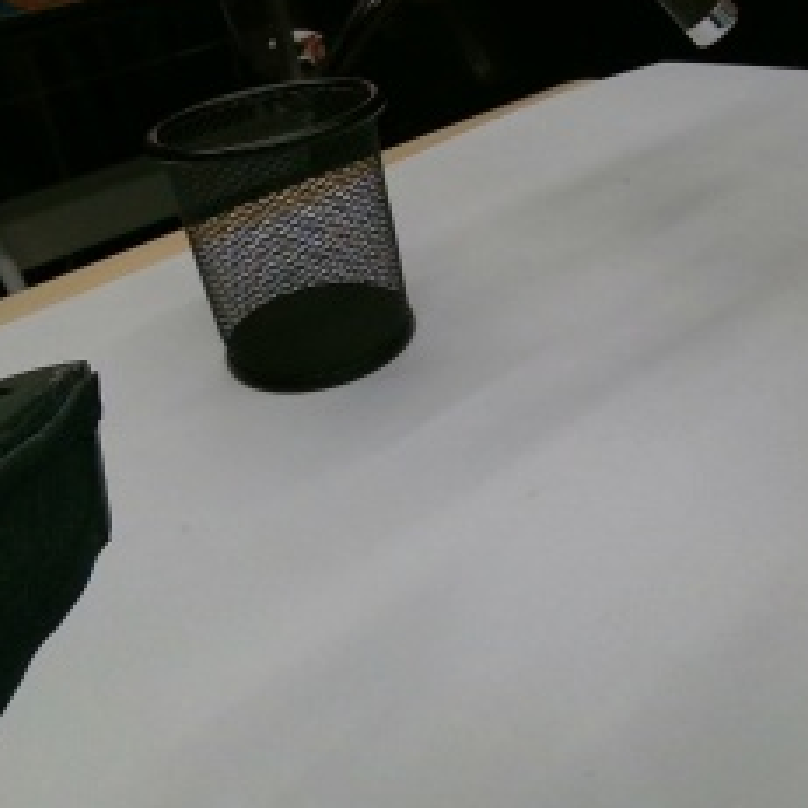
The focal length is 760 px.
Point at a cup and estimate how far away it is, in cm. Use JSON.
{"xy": [267, 152], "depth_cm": 25.2}
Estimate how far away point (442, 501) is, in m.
0.238
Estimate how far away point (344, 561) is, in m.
0.223
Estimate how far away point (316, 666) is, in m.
0.194
